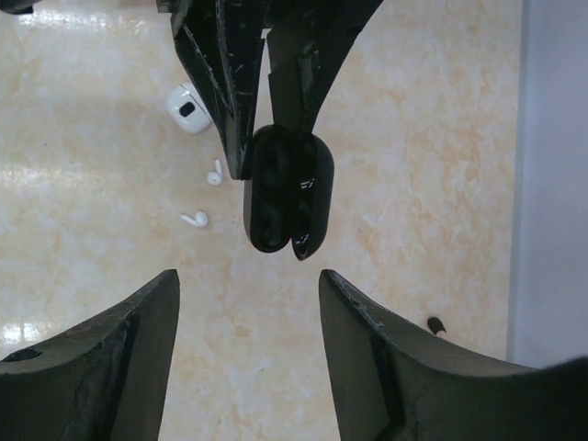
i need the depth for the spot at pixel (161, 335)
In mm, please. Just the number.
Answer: 114
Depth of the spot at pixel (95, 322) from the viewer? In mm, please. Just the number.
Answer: 88
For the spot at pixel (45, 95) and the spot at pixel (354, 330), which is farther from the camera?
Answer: spot at pixel (45, 95)
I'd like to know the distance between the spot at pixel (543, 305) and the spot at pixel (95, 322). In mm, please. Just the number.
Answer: 702
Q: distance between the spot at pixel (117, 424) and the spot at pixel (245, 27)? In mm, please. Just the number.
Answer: 135
